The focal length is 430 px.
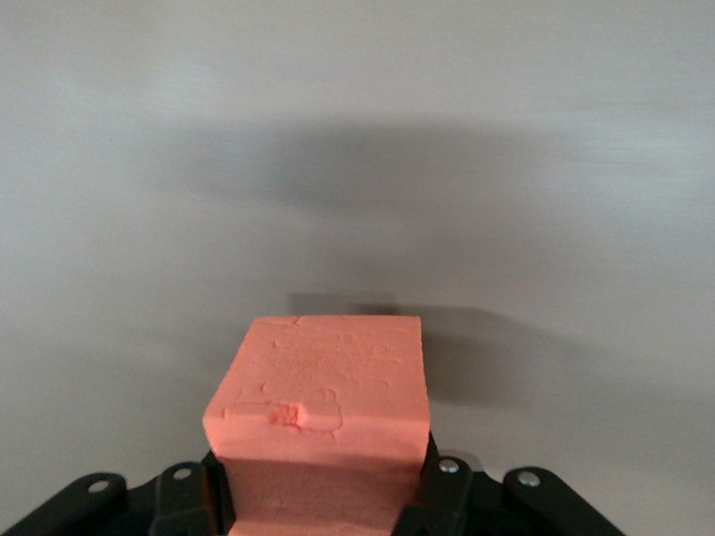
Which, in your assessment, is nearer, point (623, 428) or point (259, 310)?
point (623, 428)

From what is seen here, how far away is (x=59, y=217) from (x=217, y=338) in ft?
0.376

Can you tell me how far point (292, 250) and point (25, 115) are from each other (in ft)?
0.553

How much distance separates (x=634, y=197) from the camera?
0.155m

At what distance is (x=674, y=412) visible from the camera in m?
0.167

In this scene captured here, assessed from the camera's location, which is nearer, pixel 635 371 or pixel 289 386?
pixel 289 386

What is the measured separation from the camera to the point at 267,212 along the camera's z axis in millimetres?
200

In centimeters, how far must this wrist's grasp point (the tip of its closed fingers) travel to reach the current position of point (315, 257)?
7.4

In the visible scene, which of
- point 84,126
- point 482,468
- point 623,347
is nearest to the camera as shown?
point 623,347

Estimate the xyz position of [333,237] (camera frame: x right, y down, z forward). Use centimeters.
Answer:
(-1.2, -1.4, 19.3)

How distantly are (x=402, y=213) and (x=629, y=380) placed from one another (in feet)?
0.367

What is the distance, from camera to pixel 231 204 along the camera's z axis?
0.205 m

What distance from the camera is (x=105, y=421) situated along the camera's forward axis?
0.263 m

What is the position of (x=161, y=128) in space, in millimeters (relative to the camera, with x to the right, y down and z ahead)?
(-96, -68, 207)

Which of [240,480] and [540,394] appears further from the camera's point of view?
[540,394]

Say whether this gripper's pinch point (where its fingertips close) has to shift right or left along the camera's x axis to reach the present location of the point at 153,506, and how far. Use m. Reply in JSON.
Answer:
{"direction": "left", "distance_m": 0.040}

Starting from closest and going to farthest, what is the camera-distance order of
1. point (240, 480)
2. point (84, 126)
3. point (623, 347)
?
point (240, 480)
point (623, 347)
point (84, 126)

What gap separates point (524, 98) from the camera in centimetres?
15.9

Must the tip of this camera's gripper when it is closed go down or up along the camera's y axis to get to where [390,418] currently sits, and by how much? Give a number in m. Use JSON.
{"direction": "up", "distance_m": 0.021}

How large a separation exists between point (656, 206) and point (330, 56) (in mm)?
137

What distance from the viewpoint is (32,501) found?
30.1 centimetres

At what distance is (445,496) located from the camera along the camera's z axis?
102 millimetres

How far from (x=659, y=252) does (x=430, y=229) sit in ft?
0.276

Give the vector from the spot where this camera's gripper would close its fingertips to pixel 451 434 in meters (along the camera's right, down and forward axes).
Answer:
(0.053, 0.016, 0.033)

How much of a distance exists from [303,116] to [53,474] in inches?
11.51

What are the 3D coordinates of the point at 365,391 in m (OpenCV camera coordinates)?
(0.002, 0.035, 0.124)

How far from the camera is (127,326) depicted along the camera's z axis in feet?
0.790
